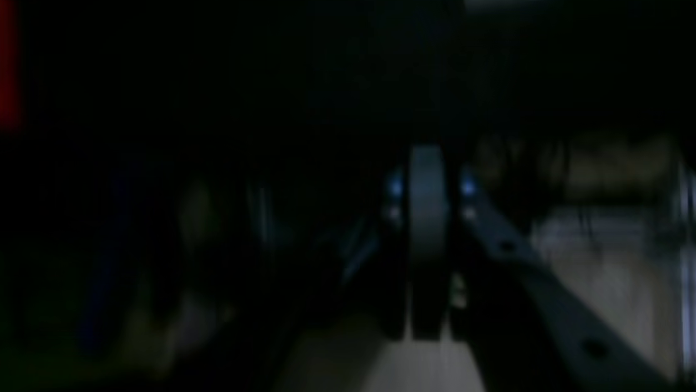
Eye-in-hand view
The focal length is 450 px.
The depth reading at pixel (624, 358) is 5.6 cm.
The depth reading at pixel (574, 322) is 6.3 cm.
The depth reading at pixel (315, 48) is 16.5 cm.
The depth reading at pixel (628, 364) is 5.5 cm.
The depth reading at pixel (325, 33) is 16.2 cm.
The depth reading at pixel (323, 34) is 16.2 cm.
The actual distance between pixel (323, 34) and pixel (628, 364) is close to 14.1 cm.
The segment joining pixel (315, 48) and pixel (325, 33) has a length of 0.7 cm.
